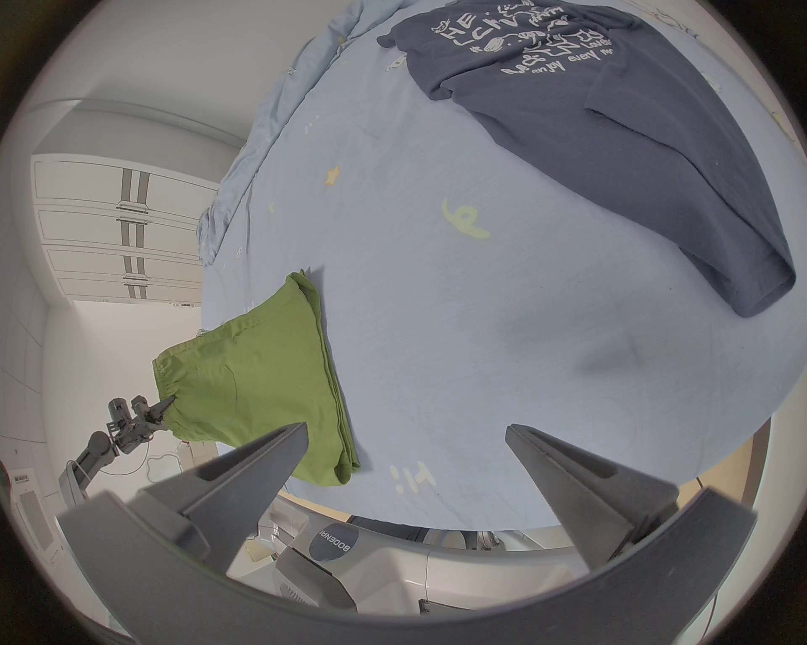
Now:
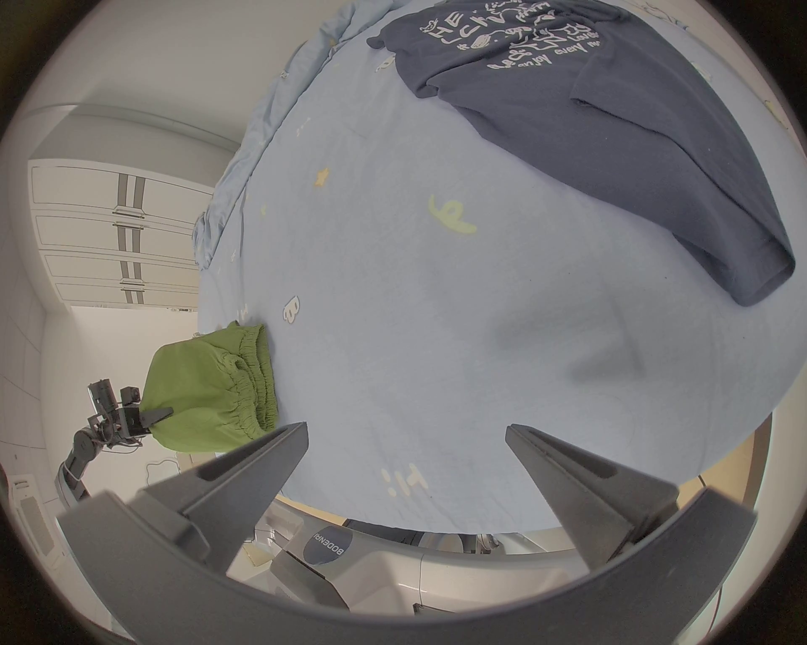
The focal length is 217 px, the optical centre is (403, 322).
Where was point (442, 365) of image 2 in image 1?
[453, 367]
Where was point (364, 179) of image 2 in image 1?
[376, 180]
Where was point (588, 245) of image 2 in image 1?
[597, 255]
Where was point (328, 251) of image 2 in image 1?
[339, 251]
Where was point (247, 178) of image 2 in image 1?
[253, 174]
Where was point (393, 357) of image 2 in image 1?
[405, 357]
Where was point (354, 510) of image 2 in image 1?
[361, 507]
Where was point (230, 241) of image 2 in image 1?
[236, 237]
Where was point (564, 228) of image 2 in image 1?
[575, 237]
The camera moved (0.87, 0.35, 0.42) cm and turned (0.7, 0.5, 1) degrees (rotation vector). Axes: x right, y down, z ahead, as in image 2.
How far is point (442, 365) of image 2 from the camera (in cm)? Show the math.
Same point in image 1: (453, 367)
Lens distortion: small
With the camera's turn undone = (453, 367) rotated by (-0.7, -0.5, -1) degrees = (452, 369)
Disparity in x = 452 − 442 = 10 px
Pixels from centre = 452 − 403 = 49 px
Depth = (focal length × move right − pixels from centre × move ahead) ÷ disparity = (217 × 0.87 − 49 × 0.42) ÷ 10 = (188.79 − 20.58) ÷ 10 = 168.21 ÷ 10 = 16.8 cm
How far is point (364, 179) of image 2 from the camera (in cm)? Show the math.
Same point in image 1: (376, 180)
Lens distortion: too large to triangulate
Depth ≈ 21.7 cm
